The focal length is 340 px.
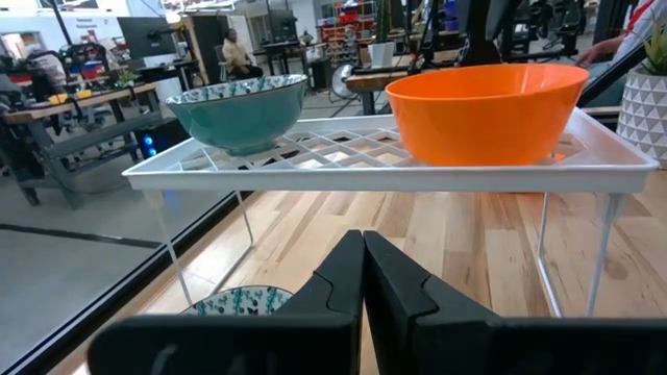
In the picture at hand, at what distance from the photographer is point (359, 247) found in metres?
0.091

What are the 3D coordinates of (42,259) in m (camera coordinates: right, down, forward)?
(-1.800, 0.426, 2.043)

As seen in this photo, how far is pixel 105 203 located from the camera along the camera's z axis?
264.3 cm

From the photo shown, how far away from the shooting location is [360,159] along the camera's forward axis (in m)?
0.247

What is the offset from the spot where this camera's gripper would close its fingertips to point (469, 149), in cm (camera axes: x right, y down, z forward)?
(6.8, -4.3, 8.7)

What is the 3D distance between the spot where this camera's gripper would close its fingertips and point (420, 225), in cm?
30.8

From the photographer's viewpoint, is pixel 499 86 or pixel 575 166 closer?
pixel 575 166

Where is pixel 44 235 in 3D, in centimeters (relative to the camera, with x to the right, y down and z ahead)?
(-202.9, 31.7, 231.9)

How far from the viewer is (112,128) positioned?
289.2 centimetres

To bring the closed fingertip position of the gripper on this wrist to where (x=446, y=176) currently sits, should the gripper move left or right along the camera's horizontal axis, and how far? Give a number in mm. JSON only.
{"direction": "right", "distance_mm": 55}

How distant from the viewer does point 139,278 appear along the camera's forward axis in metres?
0.382

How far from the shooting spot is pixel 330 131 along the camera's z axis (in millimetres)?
330

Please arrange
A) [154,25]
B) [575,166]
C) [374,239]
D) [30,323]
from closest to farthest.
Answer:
[374,239], [575,166], [30,323], [154,25]

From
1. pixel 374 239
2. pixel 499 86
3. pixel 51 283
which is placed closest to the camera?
pixel 374 239

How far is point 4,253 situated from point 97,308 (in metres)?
2.672

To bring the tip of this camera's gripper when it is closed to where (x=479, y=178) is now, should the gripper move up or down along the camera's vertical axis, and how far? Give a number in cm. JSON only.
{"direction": "up", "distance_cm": 2.6}

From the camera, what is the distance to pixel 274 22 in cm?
377.7

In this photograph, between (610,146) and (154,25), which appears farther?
(154,25)

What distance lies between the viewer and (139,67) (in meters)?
2.838

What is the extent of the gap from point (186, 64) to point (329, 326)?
3.405 m

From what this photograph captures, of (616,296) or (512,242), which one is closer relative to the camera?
(616,296)

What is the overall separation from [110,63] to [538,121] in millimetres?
3299

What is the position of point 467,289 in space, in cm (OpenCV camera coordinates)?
(11.9, 8.9, 30.4)

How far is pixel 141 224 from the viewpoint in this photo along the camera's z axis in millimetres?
2252

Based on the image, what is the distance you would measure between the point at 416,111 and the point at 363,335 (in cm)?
18.4

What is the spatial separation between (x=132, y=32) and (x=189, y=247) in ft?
10.134

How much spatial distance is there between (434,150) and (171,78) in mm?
3432
